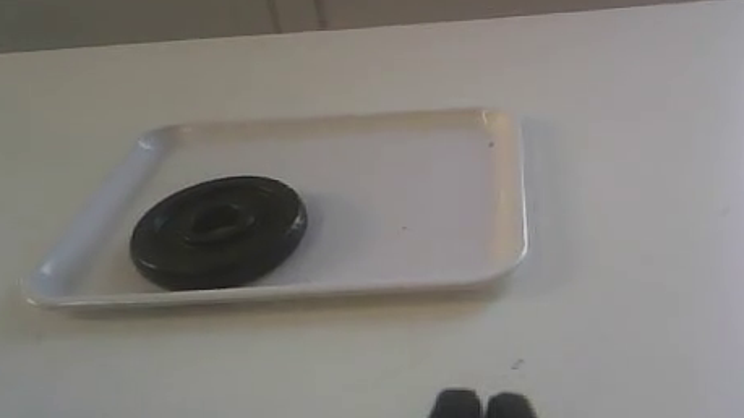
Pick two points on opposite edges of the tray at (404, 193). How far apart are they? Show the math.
Actual span ≈ 26.1 cm
Opposite edges: (73, 220), (524, 196)
Span in pixels = sqrt((524 - 73)^2 + (220 - 196)^2) = 452 px
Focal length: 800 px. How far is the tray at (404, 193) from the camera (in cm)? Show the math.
Distance from the camera = focal length * actual span / span in pixels = 800 * 26.1 / 452 = 46.2 cm
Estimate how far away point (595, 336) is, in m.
0.360
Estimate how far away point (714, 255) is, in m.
0.401
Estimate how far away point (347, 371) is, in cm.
35.5
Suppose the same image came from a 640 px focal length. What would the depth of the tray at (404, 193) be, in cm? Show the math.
Distance from the camera = focal length * actual span / span in pixels = 640 * 26.1 / 452 = 37.0 cm
